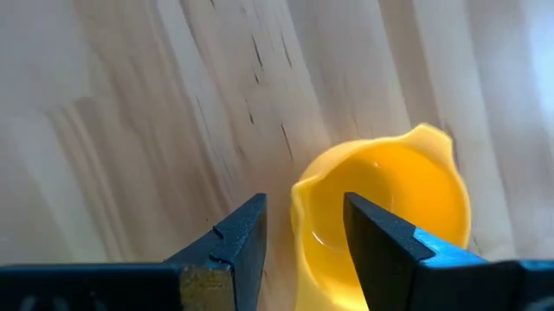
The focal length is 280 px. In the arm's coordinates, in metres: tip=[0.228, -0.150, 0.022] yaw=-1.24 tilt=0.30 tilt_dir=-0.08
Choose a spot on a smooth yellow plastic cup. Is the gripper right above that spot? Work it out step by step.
Smooth yellow plastic cup: pixel (396, 169)
Going straight down, the gripper lands at: (309, 204)
Offset right in the picture: about 0.047 m
Offset up in the picture: about 0.011 m
Picture right, in the arm's axes = (cos(yaw), sin(yaw)) = (cos(-1.24), sin(-1.24)) = (0.325, -0.946)
Picture up, in the arm's axes = (-sin(yaw), cos(yaw)) = (0.946, 0.325)
Move = offset right * picture right + offset up * picture up = 0.047 * (0.325, -0.946) + 0.011 * (0.946, 0.325) = (0.026, -0.041) m
New position = tip + move = (0.228, -0.150) + (0.026, -0.041) = (0.254, -0.191) m
Length of the move = sqrt(0.026^2 + (-0.041)^2) = 0.049 m
Lined up (within 0.02 m)? 0.049 >= 0.02, so no
